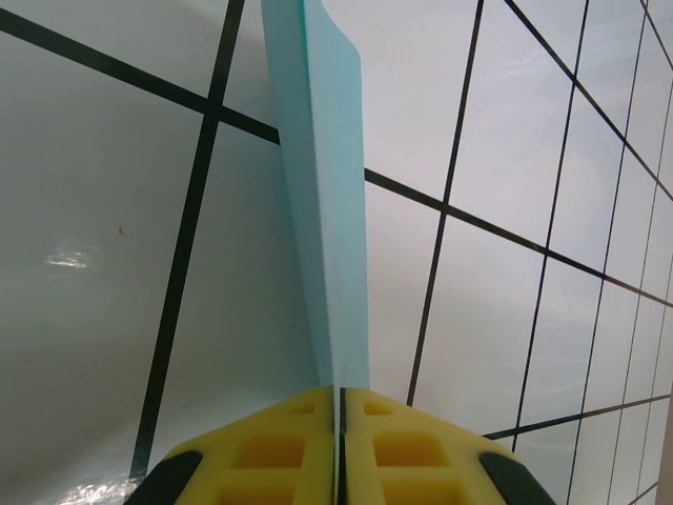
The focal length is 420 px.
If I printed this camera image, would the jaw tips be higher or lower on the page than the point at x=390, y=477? higher
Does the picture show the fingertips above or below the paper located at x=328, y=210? below
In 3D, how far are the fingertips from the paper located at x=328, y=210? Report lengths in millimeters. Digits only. 58
